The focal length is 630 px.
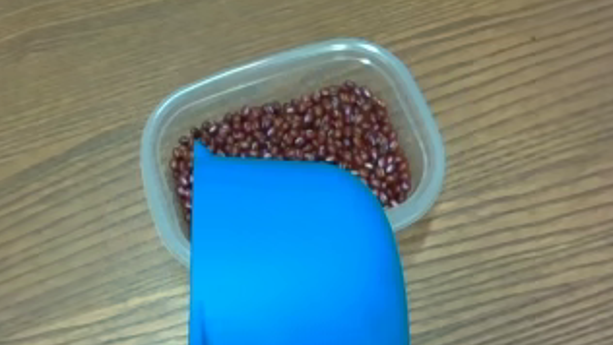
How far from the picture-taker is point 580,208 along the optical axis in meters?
0.413

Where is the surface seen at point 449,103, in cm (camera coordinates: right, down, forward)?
(9.3, -4.6, 43.7)

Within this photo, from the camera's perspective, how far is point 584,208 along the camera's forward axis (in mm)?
413

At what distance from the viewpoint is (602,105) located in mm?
438

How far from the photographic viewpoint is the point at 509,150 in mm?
426

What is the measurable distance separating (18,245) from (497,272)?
0.997 feet

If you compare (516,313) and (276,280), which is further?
(516,313)

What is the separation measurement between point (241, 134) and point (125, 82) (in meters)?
0.115

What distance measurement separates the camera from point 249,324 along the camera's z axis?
9.3 cm

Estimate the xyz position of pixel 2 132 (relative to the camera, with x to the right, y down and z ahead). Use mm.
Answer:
(-216, -28, 423)

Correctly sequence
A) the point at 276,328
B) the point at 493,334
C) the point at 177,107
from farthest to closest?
the point at 493,334, the point at 177,107, the point at 276,328

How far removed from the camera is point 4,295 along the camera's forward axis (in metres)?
0.383

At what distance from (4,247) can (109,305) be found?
0.275ft

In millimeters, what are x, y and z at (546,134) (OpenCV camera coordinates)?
(152, -25, 430)

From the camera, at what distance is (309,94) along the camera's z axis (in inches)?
15.33

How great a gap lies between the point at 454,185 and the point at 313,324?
0.334m

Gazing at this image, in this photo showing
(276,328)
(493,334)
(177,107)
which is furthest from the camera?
(493,334)

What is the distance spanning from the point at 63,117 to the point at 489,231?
29.5cm

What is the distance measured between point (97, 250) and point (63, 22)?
0.182 metres

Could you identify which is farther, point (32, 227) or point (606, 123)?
point (606, 123)

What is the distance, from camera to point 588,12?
1.520ft

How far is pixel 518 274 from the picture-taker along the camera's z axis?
15.67 inches

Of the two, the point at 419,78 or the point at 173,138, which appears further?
the point at 419,78
